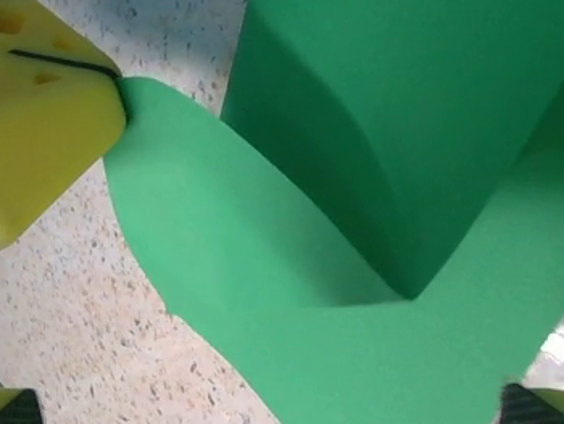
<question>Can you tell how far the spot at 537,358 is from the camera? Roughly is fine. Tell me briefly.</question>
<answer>It's roughly 11 cm from the lens.</answer>
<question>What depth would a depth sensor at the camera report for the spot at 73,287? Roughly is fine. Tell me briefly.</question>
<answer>Approximately 27 cm.</answer>
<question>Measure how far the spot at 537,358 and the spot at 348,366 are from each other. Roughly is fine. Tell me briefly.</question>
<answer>Roughly 5 cm.</answer>
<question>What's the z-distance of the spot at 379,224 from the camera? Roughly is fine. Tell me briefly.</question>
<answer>The camera is 14 cm from the spot at 379,224.</answer>
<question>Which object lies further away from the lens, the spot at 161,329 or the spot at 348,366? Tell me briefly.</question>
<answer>The spot at 161,329 is the more distant one.</answer>
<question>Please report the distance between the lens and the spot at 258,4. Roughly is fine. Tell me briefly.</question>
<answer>That's 15 cm.</answer>
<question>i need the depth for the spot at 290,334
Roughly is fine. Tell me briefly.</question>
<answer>Roughly 16 cm.</answer>
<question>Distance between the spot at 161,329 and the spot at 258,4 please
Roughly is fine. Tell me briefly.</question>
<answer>Approximately 12 cm.</answer>
